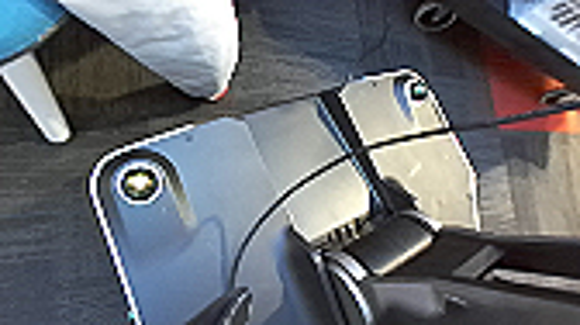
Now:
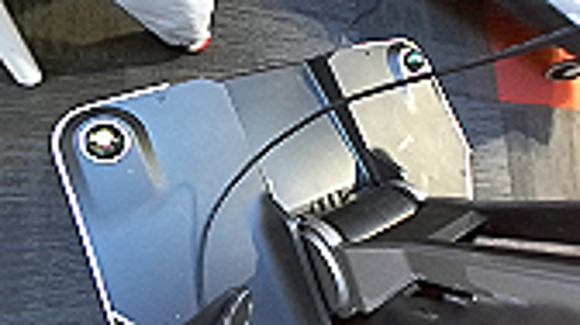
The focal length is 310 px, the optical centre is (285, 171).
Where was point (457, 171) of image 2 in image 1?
[464, 195]
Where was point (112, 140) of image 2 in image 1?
[146, 182]
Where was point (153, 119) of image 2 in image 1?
[182, 159]
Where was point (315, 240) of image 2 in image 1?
[339, 271]
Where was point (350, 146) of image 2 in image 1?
[364, 177]
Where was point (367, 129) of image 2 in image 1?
[379, 159]
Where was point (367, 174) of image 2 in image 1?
[381, 203]
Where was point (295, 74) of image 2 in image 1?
[308, 107]
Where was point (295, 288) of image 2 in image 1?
[319, 318]
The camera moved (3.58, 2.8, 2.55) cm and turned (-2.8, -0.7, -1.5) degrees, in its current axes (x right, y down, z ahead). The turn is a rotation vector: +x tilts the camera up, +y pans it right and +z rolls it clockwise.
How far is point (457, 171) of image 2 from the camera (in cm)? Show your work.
Match in image 1: (464, 195)
Lens distortion: small
Without the rotation = (464, 195) rotated by (2.8, 0.7, 1.5) degrees = (468, 185)
Disparity in y = 185 − 171 = 14 px
Pixels from centre = 185 − 171 = 14 px
Depth = (focal length × move down − pixels from centre × move ahead) / disparity = (310 × 2.8 − 14 × 2.55) / 14 = (868 − 35.7) / 14 = 832.3 / 14 = 59.4 cm
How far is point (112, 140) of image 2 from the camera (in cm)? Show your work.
Match in image 1: (146, 182)
Lens distortion: small
Without the rotation = (146, 182) rotated by (2.8, 0.7, 1.5) degrees = (151, 163)
Disparity in x = 151 − 112 = 39 px
Pixels from centre = 151 − 285 = -134 px
Depth = (focal length × move right − pixels from centre × move ahead) / disparity = (310 × 3.58 − (-134) × 2.55) / 39 = (1109.8 − (-341.7)) / 39 = 1451.5 / 39 = 37.2 cm
